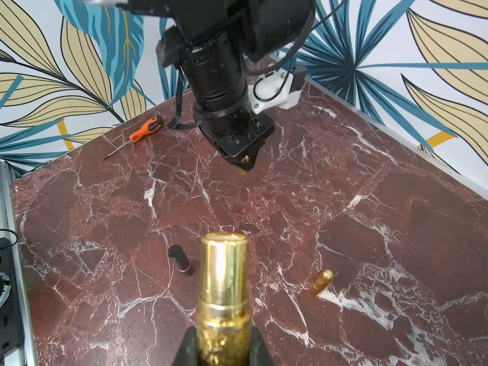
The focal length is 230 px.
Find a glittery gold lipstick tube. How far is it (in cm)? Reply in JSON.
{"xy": [224, 310], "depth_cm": 7.4}
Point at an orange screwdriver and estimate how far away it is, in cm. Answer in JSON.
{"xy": [152, 125], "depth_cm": 53.3}
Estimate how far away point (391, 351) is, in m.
0.300
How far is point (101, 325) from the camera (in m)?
0.355
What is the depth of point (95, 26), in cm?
48.6
